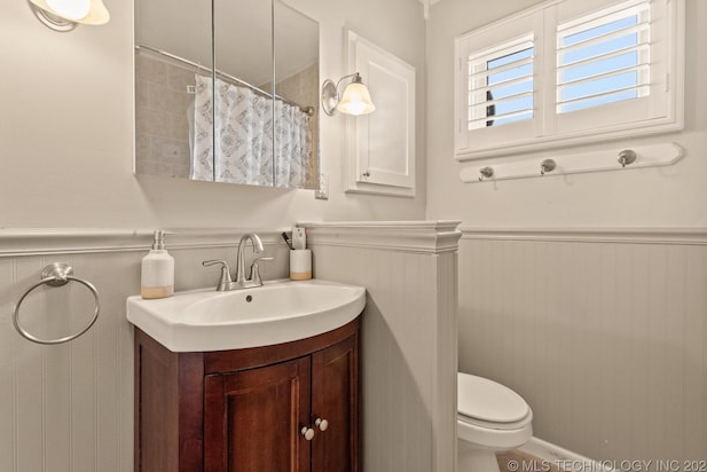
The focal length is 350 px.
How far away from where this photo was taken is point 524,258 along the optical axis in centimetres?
175

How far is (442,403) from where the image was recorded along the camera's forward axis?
1.04 m

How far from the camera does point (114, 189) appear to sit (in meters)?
1.03

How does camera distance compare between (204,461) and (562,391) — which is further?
(562,391)

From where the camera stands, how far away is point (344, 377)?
3.53ft

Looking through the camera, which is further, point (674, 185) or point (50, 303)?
point (674, 185)

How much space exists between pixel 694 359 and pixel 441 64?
1860 millimetres

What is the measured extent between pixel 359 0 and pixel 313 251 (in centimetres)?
133

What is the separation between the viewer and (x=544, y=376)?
1696 mm

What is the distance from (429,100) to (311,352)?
180cm

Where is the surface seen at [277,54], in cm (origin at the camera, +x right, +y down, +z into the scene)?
(-31, -74, 141)

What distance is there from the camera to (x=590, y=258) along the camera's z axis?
1565 millimetres

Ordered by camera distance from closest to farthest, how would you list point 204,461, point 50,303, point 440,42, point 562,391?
point 204,461
point 50,303
point 562,391
point 440,42

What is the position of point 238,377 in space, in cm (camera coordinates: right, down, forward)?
(-27, 33, 81)

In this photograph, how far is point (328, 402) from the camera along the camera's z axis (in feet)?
3.28

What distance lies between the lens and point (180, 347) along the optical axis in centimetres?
75

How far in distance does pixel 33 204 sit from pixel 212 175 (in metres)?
0.48

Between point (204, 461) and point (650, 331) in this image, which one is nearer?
point (204, 461)

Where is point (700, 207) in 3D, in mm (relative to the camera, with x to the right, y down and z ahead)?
(1326, -107, 1333)

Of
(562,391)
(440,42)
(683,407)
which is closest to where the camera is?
(683,407)

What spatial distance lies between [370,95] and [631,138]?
3.86 ft

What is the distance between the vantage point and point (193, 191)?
1.19 meters

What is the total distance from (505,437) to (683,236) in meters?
1.04
